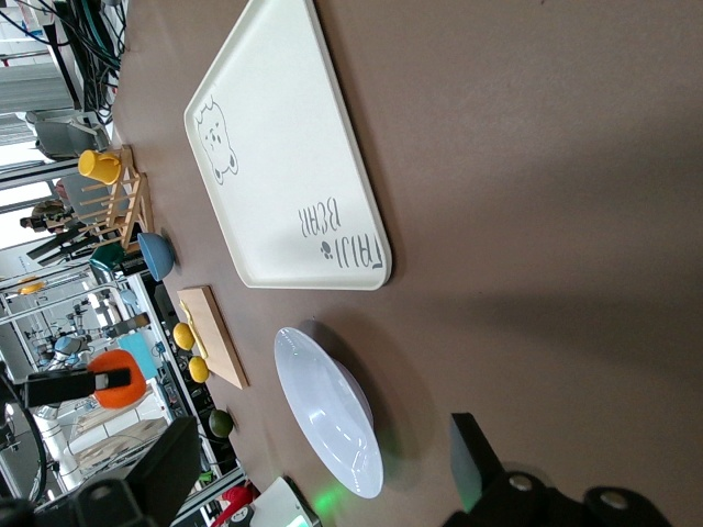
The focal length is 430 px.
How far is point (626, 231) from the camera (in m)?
0.194
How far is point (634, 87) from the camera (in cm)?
17.3
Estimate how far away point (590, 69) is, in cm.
18.3
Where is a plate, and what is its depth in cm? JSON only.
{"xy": [326, 408], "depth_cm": 55.8}
